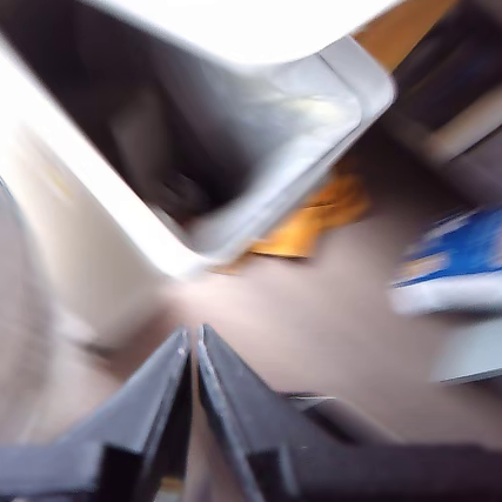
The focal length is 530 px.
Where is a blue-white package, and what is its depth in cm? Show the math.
Position in the image: (473, 261)
Edge pixels: (466, 214), (469, 310)
Apparent span = sqrt((469 - 466)**2 + (310 - 214)**2) = 96 px
Physical span ~ 20.5 cm
Distance = focal length * physical span / apparent span = 530 * 20.5 / 96 = 113.2 cm
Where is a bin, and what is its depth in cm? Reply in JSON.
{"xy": [308, 162], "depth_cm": 36.8}
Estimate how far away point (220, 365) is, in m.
0.11
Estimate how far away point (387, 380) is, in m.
1.13
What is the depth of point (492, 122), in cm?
105.9
